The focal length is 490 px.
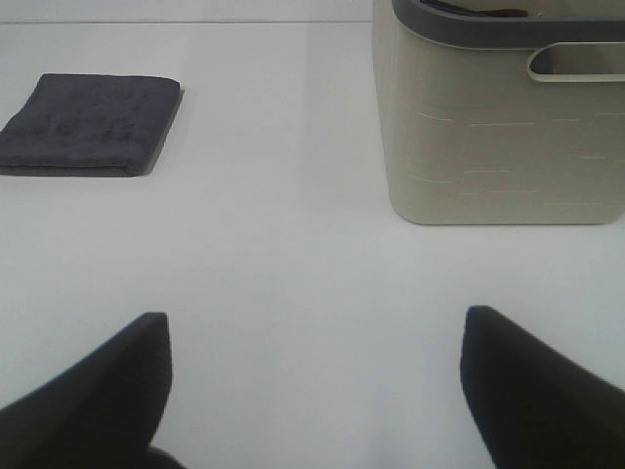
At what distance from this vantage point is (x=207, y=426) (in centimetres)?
34.5

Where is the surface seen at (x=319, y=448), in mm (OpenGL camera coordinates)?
(5, -157, -335)

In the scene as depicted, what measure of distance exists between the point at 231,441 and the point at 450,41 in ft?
0.97

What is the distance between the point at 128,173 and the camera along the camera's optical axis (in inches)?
19.00

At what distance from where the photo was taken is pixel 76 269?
1.382 feet

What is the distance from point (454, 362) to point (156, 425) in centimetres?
30.0

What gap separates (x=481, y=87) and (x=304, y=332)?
0.720 ft

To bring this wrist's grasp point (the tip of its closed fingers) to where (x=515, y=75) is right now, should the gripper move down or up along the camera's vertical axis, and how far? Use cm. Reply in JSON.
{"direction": "up", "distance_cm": 11.9}

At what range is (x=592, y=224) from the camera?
43.6 cm

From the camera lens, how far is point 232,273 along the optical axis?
416 millimetres

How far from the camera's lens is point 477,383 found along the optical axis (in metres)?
0.11

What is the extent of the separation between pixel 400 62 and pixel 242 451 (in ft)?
0.94

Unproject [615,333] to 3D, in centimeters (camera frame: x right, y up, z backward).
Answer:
(23.2, -8.9, -37.8)

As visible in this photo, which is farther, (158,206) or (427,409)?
(158,206)

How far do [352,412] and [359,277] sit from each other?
0.360 ft

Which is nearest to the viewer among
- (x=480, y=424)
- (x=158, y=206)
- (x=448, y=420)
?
(x=480, y=424)

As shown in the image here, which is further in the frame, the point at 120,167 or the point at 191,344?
the point at 120,167

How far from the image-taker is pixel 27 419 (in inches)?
2.88

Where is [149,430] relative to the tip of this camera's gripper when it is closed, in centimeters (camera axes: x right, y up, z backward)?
(-3.5, -1.4, 1.5)

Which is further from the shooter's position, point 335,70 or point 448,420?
point 335,70

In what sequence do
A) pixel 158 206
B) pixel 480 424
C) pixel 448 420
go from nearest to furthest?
pixel 480 424
pixel 448 420
pixel 158 206

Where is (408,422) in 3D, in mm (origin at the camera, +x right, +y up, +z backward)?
(67, -143, -343)

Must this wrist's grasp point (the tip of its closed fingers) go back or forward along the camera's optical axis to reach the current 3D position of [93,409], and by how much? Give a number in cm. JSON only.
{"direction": "back", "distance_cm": 4.0}

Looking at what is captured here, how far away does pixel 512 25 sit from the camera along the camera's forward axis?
0.901ft

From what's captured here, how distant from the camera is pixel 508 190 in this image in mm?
395

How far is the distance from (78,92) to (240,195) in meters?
0.23

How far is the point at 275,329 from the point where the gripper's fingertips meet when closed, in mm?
273
